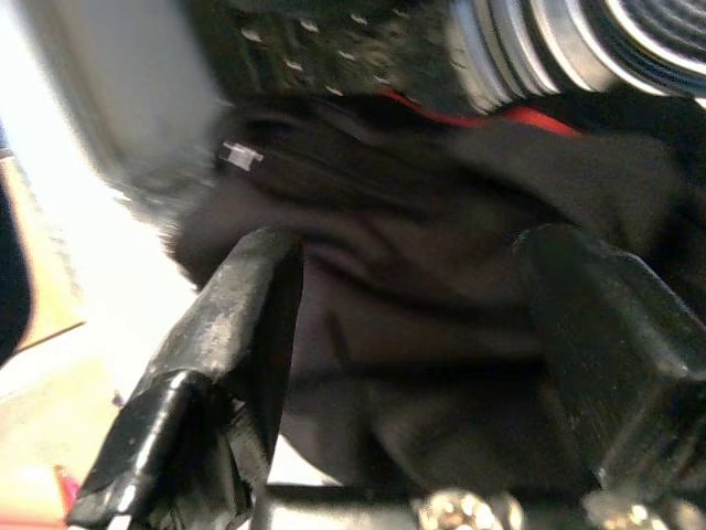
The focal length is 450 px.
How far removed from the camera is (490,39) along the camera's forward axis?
0.52m

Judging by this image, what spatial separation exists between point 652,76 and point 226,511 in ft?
2.01

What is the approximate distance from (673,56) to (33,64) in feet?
1.93

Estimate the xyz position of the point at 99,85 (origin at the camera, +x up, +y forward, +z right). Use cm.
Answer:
(8.7, 22.3, -12.7)

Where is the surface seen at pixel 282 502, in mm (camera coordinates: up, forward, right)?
(-30, 54, -8)

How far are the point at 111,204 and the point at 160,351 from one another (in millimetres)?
174

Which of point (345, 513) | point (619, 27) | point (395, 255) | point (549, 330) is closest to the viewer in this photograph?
point (345, 513)

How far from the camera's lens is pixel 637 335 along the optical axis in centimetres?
6.2

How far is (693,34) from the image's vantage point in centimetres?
46.9

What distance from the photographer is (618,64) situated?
1.664 feet

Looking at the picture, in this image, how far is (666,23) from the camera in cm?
47.6

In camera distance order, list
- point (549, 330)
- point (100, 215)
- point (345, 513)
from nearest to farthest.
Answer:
point (345, 513) < point (549, 330) < point (100, 215)

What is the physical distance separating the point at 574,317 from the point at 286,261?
0.05 m

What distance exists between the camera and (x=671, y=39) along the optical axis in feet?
1.57

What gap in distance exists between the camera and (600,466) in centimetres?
6.8

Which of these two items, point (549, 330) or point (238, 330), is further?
point (549, 330)

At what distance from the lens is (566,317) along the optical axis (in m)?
0.08

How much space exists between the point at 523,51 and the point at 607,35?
0.09 metres

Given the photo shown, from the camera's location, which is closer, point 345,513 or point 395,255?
point 345,513

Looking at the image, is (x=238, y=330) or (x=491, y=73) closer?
(x=238, y=330)

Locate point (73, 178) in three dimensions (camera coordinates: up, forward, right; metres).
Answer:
(0.038, 0.211, -0.132)

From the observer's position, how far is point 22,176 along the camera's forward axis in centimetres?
20.4

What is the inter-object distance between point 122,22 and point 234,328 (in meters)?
0.24
